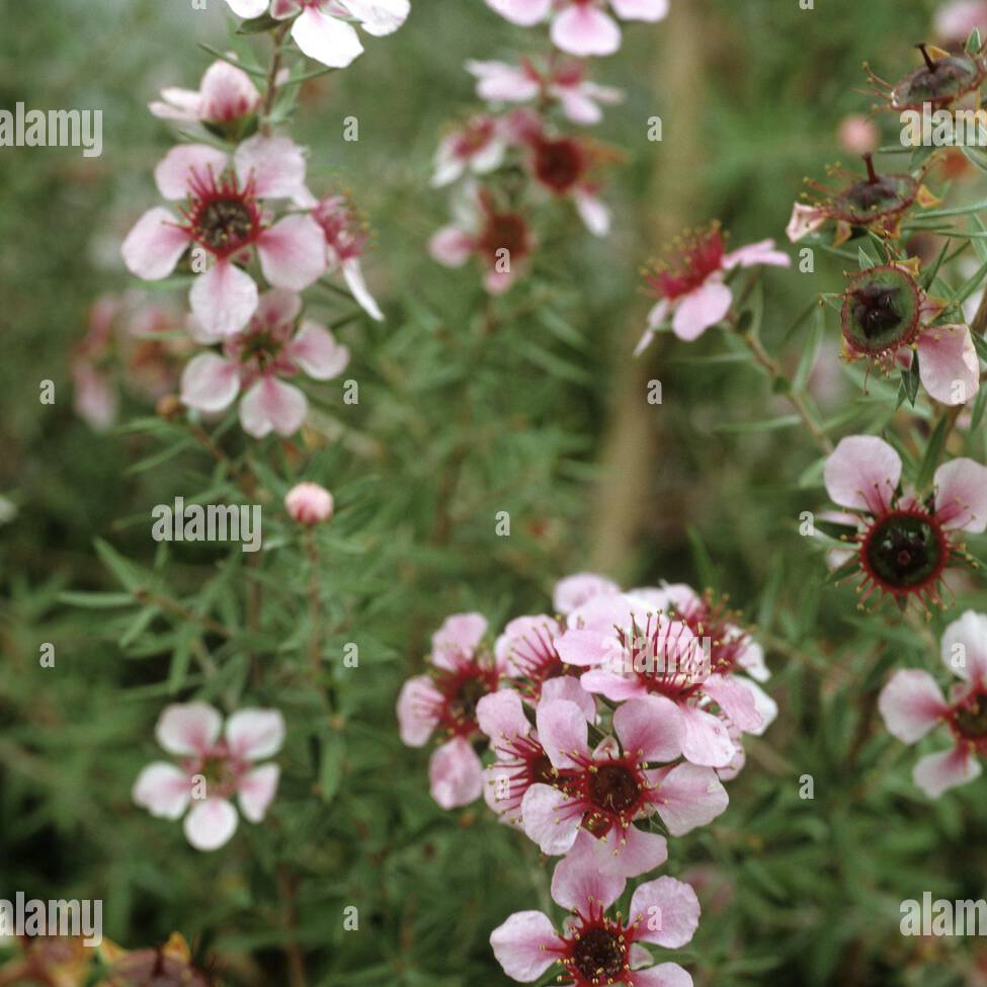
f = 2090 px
How far is the pink petal at (585, 877) from me, looking through this camera? Reply in plain English.
Maybe 18 cm.
The pink flower at (601, 950) is how far from the camera? Reply in plain English.
About 19 cm.
